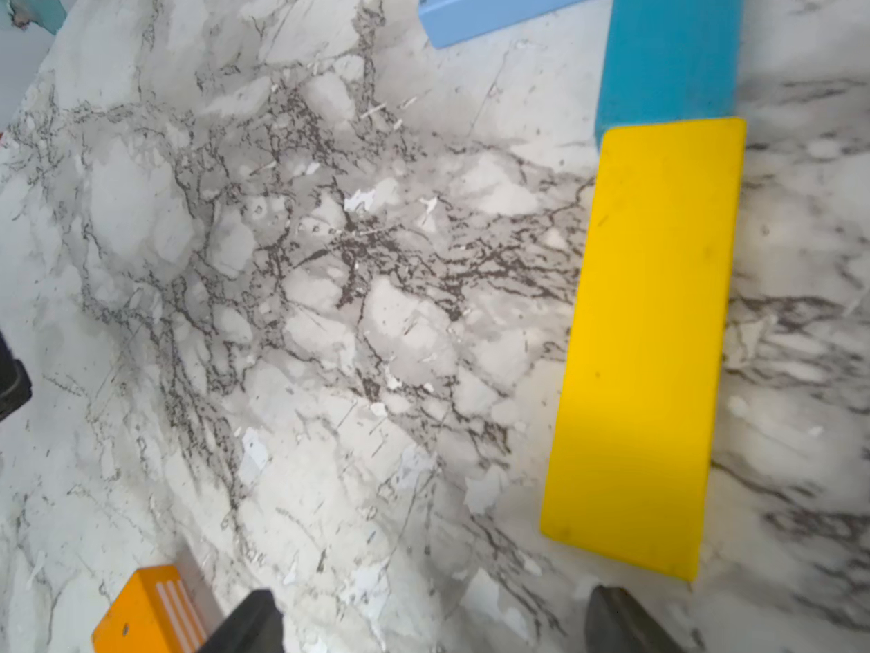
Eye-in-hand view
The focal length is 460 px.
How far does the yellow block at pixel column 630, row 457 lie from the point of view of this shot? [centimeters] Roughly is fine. 9 cm
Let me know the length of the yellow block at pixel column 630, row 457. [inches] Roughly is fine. 3 in
